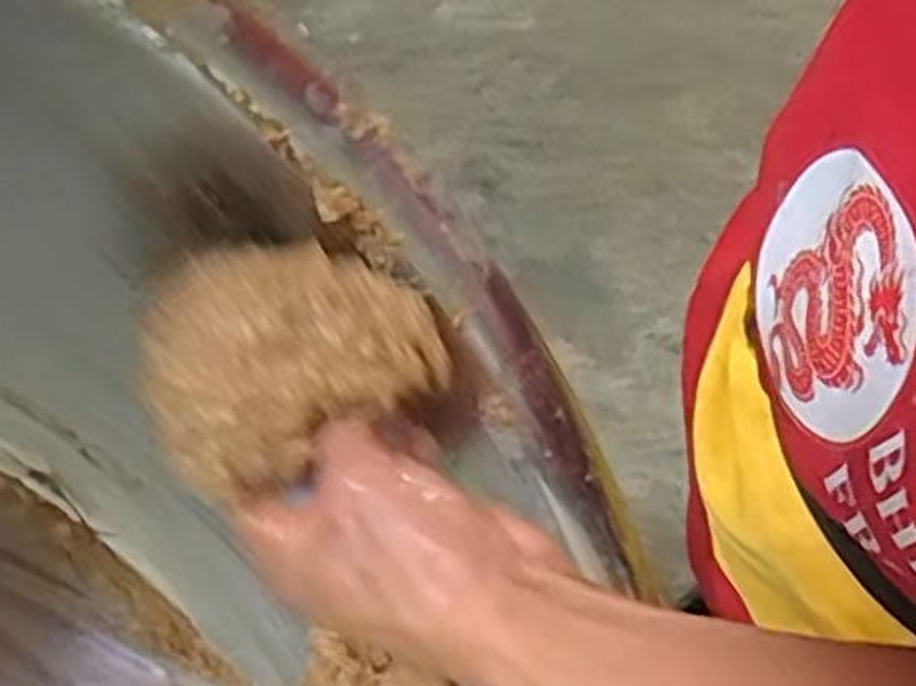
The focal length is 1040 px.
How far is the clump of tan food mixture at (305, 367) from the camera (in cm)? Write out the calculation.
Endpoints: (167, 451), (420, 293)
True size ≈ 10.0 cm
Size in pixels = √((420 - 167)² + (451 - 293)²) = 298 px
Depth = focal length × true size / size in pixels = 1040 × 10.0 / 298 = 34.9 cm
